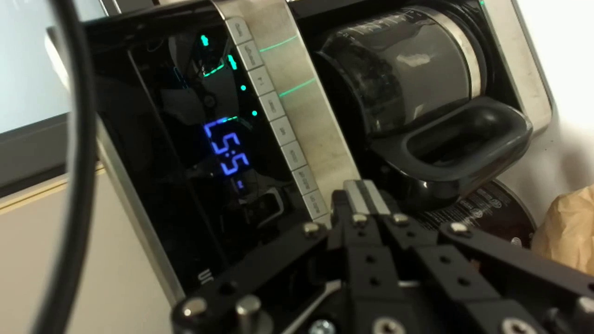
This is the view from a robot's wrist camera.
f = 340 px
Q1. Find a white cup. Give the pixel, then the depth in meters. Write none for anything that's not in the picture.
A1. none

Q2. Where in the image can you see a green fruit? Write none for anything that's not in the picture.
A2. none

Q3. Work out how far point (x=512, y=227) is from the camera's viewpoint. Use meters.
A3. Approx. 0.35 m.

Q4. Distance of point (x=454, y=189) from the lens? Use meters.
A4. Approx. 0.23 m.

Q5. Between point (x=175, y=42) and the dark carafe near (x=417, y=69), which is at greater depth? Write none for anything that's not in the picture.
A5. The dark carafe near (x=417, y=69).

